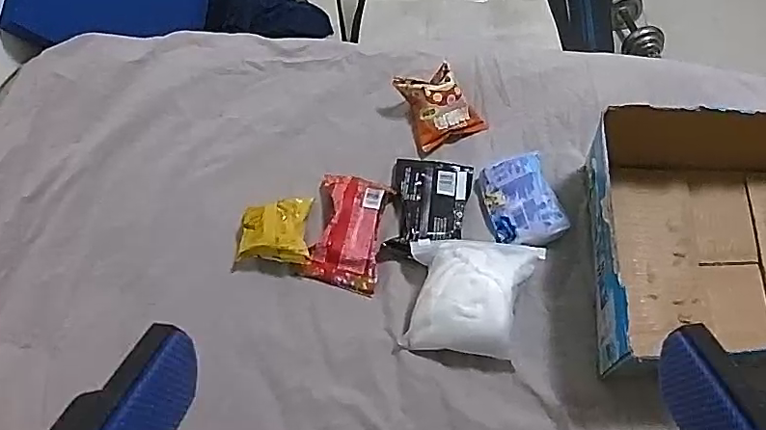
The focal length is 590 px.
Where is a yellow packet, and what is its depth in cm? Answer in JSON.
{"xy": [272, 227], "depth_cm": 56.7}
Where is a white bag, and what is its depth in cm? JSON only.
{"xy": [465, 305], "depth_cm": 51.1}
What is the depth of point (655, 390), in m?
0.502
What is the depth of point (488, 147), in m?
0.651
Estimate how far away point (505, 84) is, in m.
0.696
